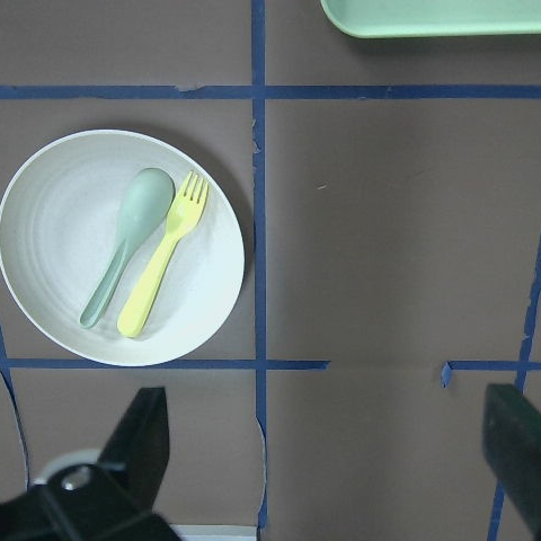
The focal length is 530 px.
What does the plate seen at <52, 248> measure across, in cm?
19.7
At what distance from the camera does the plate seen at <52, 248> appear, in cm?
44.1
